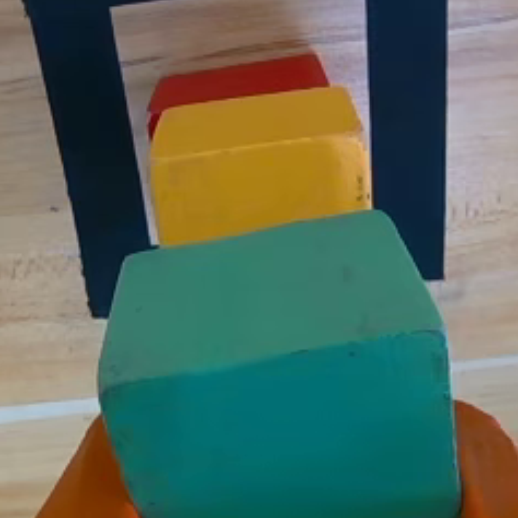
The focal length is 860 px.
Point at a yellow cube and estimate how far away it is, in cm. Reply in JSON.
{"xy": [241, 167], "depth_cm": 15.1}
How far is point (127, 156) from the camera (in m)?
0.23
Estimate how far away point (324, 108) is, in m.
0.16
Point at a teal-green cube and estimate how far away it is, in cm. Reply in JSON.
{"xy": [274, 381], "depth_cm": 10.5}
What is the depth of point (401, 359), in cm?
10.4
